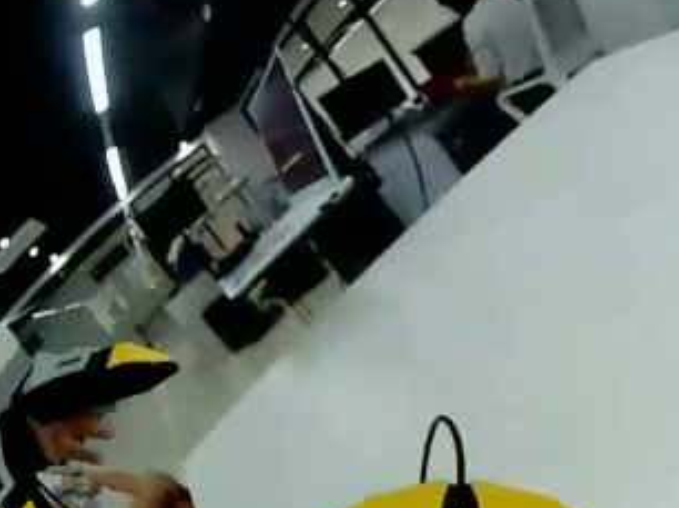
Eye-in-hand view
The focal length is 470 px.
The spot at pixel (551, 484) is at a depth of 0.20 m.
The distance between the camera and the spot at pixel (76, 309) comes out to 5.07 m.
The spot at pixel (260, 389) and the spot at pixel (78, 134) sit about 4.40 m from each other.
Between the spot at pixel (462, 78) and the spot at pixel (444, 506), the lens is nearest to the spot at pixel (444, 506).
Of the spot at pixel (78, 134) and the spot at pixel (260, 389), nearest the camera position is the spot at pixel (260, 389).
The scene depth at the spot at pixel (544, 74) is 1.66 m.
